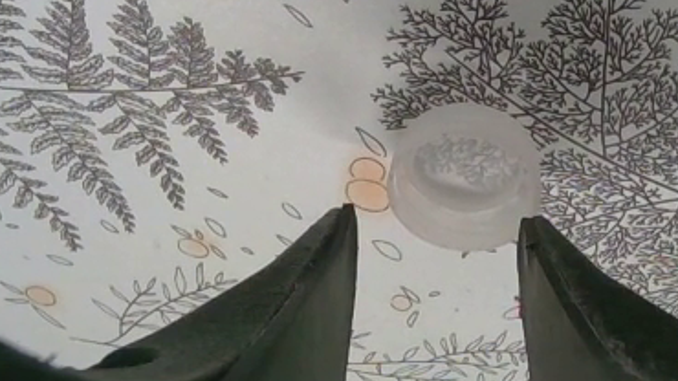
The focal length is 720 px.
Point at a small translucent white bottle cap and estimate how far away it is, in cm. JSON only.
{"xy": [464, 174], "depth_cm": 16.3}
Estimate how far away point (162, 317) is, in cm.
20.6
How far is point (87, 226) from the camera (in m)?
0.19
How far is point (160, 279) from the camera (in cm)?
19.6
